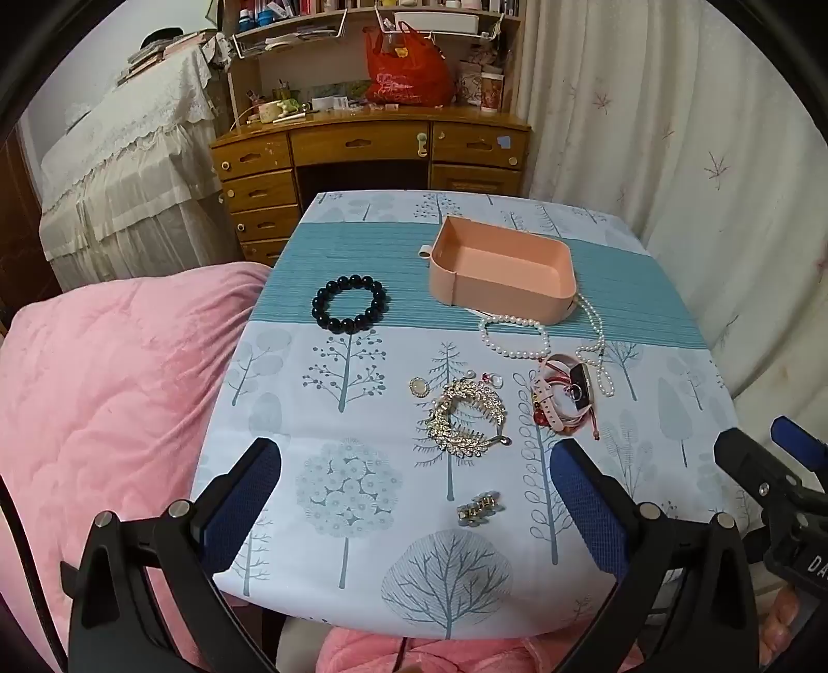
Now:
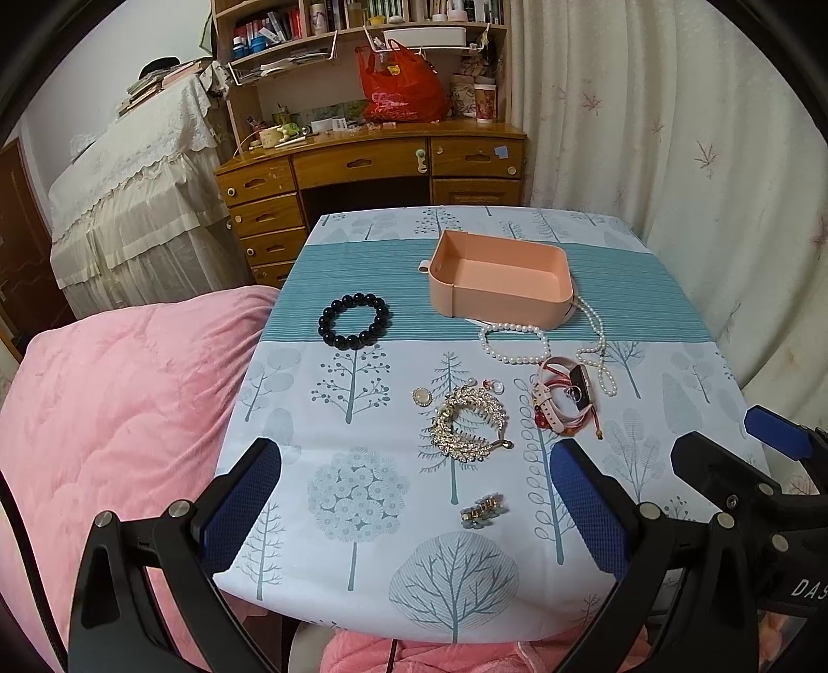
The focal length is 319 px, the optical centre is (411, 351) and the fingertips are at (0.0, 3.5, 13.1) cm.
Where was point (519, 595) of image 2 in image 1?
[512, 595]
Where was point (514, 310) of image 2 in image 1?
[515, 302]
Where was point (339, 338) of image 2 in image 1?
[334, 321]
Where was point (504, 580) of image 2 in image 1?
[498, 579]
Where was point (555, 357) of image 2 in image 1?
[556, 354]
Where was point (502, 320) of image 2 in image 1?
[502, 312]
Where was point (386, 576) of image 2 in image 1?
[378, 574]
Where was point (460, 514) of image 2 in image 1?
[456, 511]
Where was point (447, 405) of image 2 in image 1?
[445, 397]
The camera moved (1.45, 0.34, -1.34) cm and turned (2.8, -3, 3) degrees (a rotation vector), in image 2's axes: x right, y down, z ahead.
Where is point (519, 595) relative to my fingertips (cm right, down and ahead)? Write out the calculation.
Same point in image 1: (512, 595)
Lens distortion: too large to triangulate
Estimated depth ≈ 18.3 cm
Right of the camera ≈ 8.3 cm
Down from the camera ≈ 18.9 cm
Offset = (right, down, depth) - fingertips = (8.3, 18.9, 18.3) - (0.0, 3.5, 13.1) = (8.3, 15.4, 5.2) cm
Between the fingers? no
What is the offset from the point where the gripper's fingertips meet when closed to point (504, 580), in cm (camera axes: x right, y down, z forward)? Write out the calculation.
Same point in image 1: (498, 579)
Lens distortion: too large to triangulate
Estimated depth ≈ 19.4 cm
Right of the camera ≈ 7.2 cm
Down from the camera ≈ 17.8 cm
Offset = (right, down, depth) - fingertips = (7.2, 17.8, 19.4) - (0.0, 3.5, 13.1) = (7.2, 14.3, 6.3) cm
Between the fingers? no
